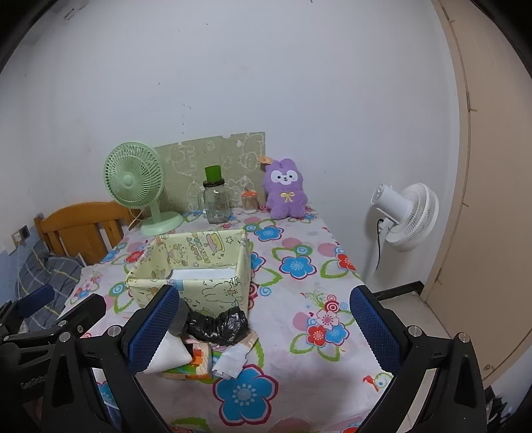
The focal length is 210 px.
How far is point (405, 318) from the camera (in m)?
0.996
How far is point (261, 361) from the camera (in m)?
0.247
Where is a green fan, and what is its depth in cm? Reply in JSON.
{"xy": [133, 173], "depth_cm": 49.4}
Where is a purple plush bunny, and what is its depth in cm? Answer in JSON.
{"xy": [283, 181], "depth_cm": 66.4}
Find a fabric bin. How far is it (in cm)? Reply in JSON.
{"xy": [202, 250], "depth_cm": 41.4}
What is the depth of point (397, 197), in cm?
63.4
